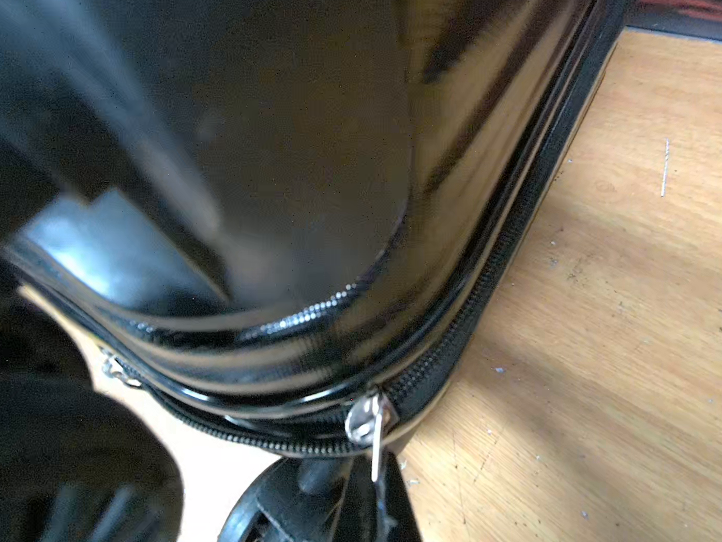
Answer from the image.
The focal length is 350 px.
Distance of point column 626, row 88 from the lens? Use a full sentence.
The camera is separated from point column 626, row 88 by 290 mm.

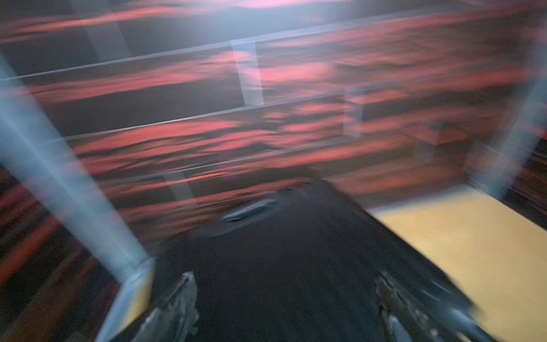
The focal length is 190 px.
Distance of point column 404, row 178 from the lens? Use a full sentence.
The camera is separated from point column 404, row 178 by 583 mm.

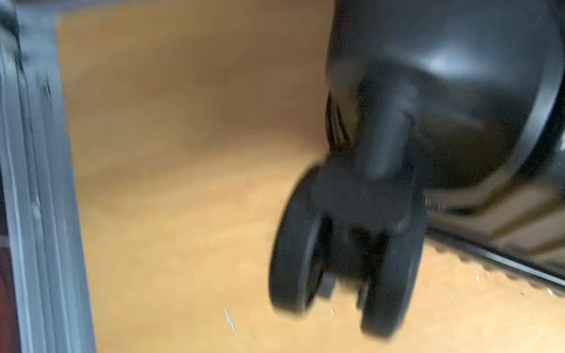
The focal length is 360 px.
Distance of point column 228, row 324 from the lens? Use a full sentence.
The camera is separated from point column 228, row 324 by 300 mm.

